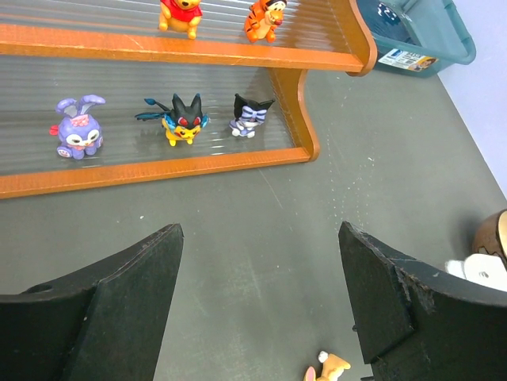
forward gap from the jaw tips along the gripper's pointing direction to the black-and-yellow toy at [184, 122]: 17.9 cm
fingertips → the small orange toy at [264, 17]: 20.0 cm
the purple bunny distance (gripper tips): 22.1 cm
